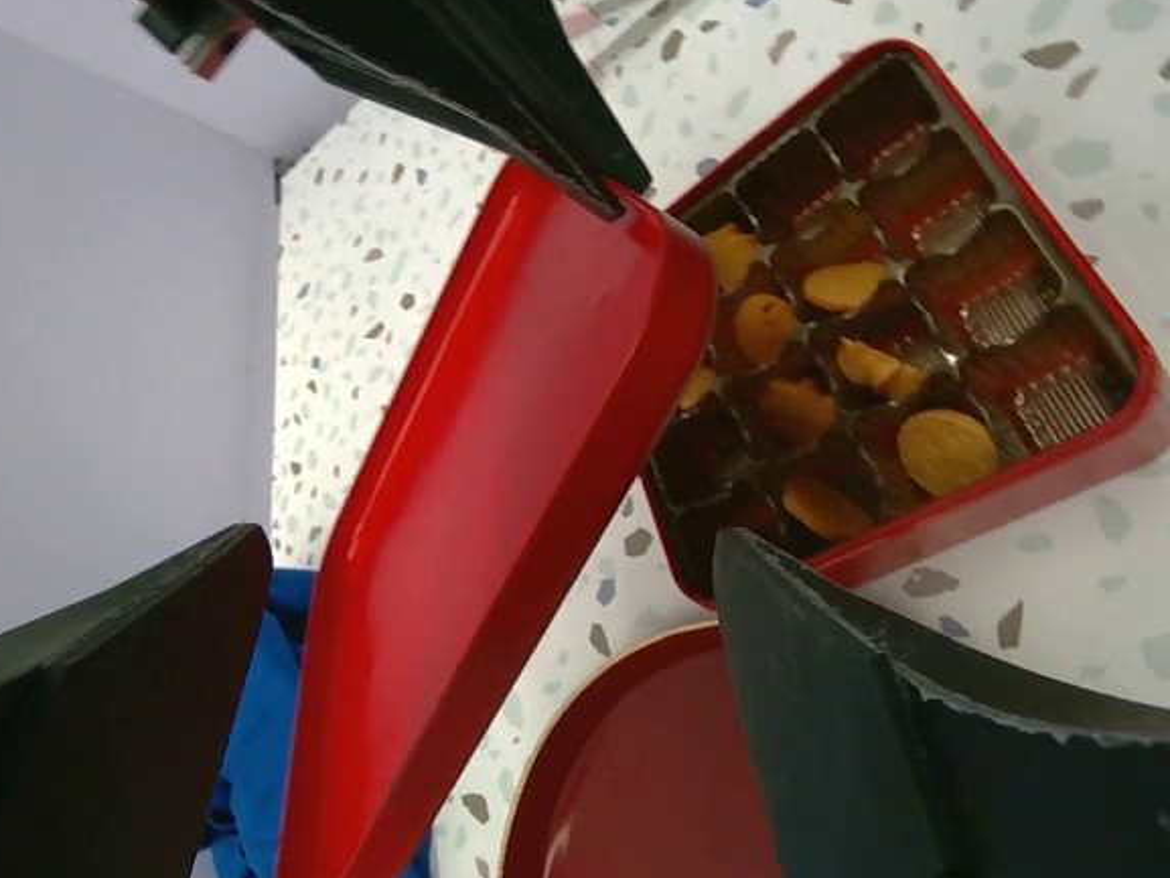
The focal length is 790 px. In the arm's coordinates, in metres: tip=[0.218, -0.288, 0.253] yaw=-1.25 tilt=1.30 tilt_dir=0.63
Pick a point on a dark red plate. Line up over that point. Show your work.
Dark red plate: at (639, 799)
Where the gripper would land: (962, 613)
Offset right in the picture ≈ -0.159 m
Offset up in the picture ≈ -0.079 m
Picture right, in the arm's axes = (cos(yaw), sin(yaw)) = (cos(-1.25), sin(-1.25)) = (0.315, -0.949)
Picture up, in the arm's axes = (-sin(yaw), cos(yaw)) = (0.949, 0.315)
Move = offset right × picture right + offset up × picture up = -0.159 × (0.315, -0.949) + (-0.079) × (0.949, 0.315) = (-0.125, 0.126) m
New position = tip + move = (0.218, -0.288) + (-0.125, 0.126) = (0.093, -0.162) m
Length of the move = √((-0.125)² + 0.126²) = 0.177 m
Already lined up (within 0.02 m)? 0.177 ≥ 0.02, so no
